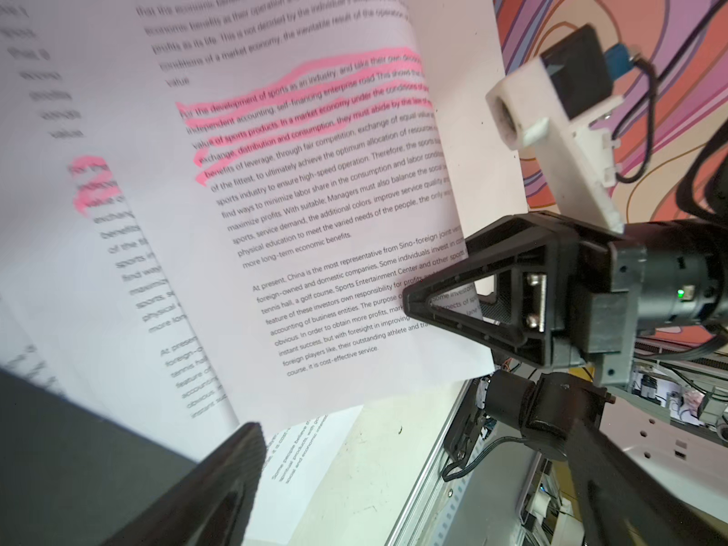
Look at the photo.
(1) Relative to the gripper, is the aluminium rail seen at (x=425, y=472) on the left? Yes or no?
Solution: no
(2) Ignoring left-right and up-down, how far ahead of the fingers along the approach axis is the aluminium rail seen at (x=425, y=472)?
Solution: 15.7 centimetres
